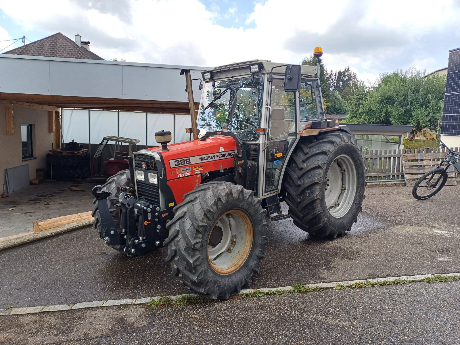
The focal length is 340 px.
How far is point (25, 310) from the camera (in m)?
3.385
